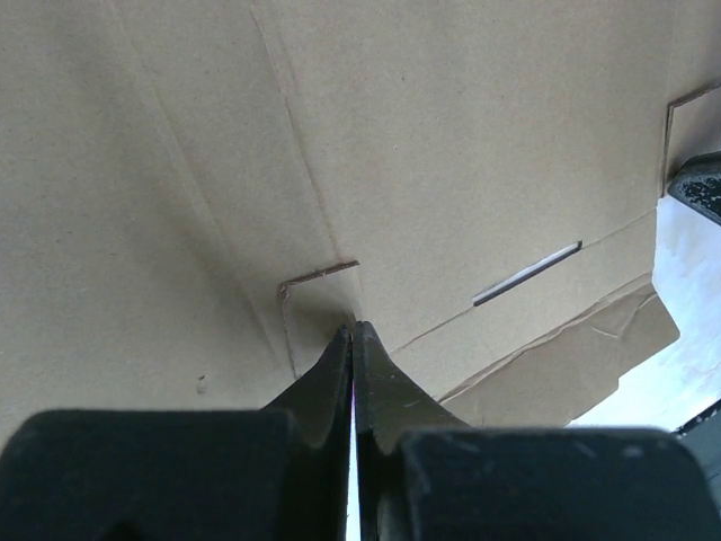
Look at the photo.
Input: how much deeper in the frame is the spot at (x=568, y=380) than the spot at (x=567, y=167)
(in centimetres)
Output: 3.6
Input: how much deeper in the frame is the spot at (x=68, y=362) than the spot at (x=438, y=488)
(in centimetres)
Output: 8.9
Input: how much deeper in the frame is the spot at (x=648, y=367) than the spot at (x=269, y=313)
(in centimetres)
Output: 10.4
Input: How far is the spot at (x=568, y=380) located from the spot at (x=567, y=167), in centimetres?
Output: 9.0
Input: Estimate, in the real 3D scene, the distance from the spot at (x=456, y=173) to the spot at (x=269, y=313). (in centimetres)
Output: 7.0
Input: Estimate how far from the lens the spot at (x=456, y=173) is. (in centimetres)
Output: 14.7
Input: What's the length of the vector from the spot at (x=68, y=362) to the spot at (x=648, y=367), in centimetres?
Output: 25.2
